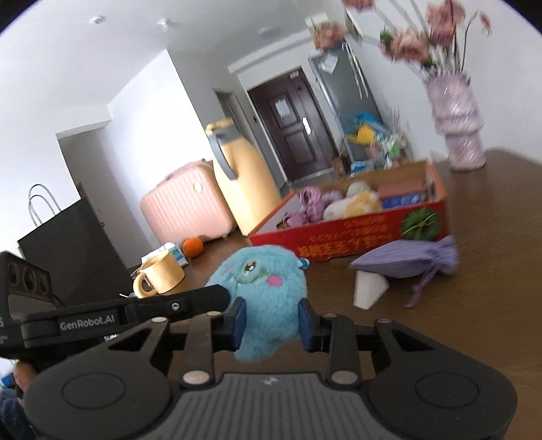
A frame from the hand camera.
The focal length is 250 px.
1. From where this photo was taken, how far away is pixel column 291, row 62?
around 3743 mm
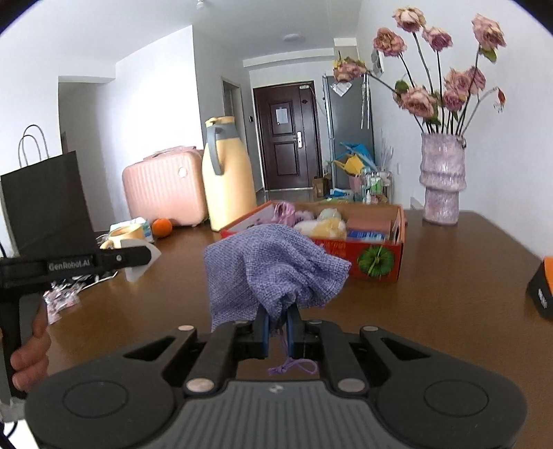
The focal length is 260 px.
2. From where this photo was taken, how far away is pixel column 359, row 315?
around 318 mm
